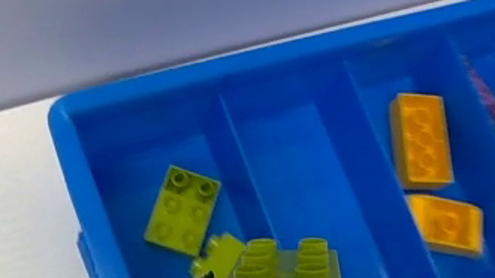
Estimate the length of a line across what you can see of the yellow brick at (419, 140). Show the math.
Real span ~ 3.8 cm
Edges: (394, 144), (447, 137)
Span in the image = sqrt((447 - 394)**2 + (144 - 137)**2) = 53 px
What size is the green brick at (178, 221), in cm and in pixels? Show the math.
Real span ~ 4.8 cm
Edges: (169, 248), (195, 173)
Span in the image = sqrt((195 - 169)**2 + (248 - 173)**2) = 79 px
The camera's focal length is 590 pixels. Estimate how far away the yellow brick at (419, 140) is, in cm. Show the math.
Distance from the camera = focal length * real span / span in the image = 590 * 3.8 / 53 = 42.3 cm
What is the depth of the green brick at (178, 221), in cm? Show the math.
Distance from the camera = focal length * real span / span in the image = 590 * 4.8 / 79 = 35.8 cm
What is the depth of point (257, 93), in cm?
34.7
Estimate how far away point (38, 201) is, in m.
0.343
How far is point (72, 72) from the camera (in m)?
0.350
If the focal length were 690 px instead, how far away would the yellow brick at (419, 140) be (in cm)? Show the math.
Distance from the camera = focal length * real span / span in the image = 690 * 3.8 / 53 = 49.5 cm
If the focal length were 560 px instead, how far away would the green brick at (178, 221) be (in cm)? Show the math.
Distance from the camera = focal length * real span / span in the image = 560 * 4.8 / 79 = 34.0 cm
